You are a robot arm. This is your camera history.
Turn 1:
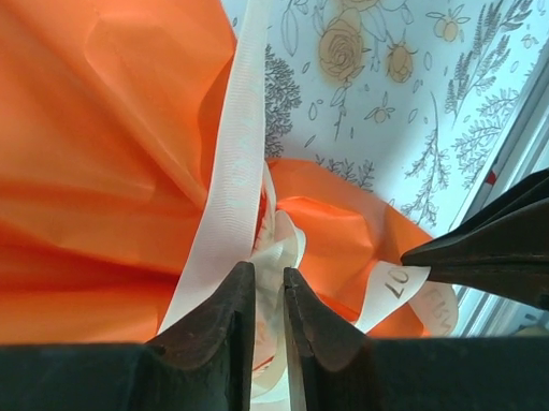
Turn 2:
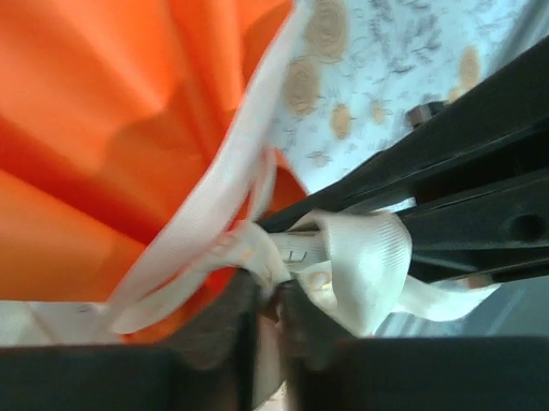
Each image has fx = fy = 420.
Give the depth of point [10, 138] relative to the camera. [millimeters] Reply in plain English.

Estimated at 139 mm.

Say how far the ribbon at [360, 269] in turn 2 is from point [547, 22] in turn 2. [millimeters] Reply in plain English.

I get 501 mm.

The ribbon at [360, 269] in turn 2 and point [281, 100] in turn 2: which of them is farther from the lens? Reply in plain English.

Point [281, 100] in turn 2 is more distant.

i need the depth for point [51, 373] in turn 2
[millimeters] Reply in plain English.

I'd say 32 mm.

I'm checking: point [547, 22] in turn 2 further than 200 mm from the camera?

Yes.

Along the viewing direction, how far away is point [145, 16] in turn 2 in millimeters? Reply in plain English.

It's 161 mm away.

